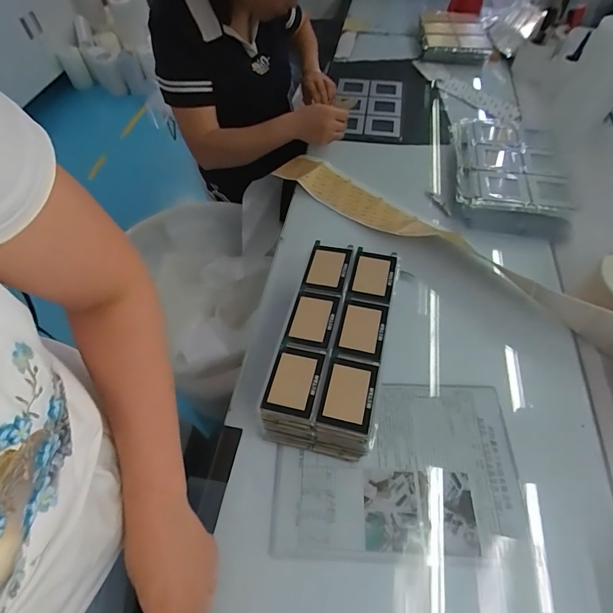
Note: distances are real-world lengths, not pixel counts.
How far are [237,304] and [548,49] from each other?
103.5cm

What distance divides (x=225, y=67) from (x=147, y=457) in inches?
38.61

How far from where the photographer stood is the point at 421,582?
1.355 feet

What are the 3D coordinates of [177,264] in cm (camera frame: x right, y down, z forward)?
(-40.0, -13.1, 118.0)

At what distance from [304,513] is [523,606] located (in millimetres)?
250

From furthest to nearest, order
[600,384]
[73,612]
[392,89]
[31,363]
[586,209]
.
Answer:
[392,89] → [586,209] → [600,384] → [73,612] → [31,363]

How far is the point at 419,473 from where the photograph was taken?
1.613ft

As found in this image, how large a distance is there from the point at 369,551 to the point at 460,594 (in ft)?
0.344

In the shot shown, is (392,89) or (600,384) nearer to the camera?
(600,384)

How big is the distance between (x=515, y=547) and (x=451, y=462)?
107 mm

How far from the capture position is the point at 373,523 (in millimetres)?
460

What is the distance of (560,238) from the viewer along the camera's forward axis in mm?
698

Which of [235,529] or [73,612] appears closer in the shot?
[73,612]

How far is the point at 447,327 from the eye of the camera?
73.9 cm

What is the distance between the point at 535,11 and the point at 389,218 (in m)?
0.770

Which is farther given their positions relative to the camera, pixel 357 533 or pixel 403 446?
pixel 403 446

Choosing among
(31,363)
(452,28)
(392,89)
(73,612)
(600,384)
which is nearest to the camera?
(31,363)

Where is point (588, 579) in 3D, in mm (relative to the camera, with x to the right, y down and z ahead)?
(416, 402, 562)

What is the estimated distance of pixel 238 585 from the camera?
430 millimetres

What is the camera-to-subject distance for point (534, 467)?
664 millimetres

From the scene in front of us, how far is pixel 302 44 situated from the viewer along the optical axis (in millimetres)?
1133

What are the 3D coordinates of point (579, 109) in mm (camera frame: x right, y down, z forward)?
(596, -430, 832)

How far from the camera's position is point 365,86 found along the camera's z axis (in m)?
1.034
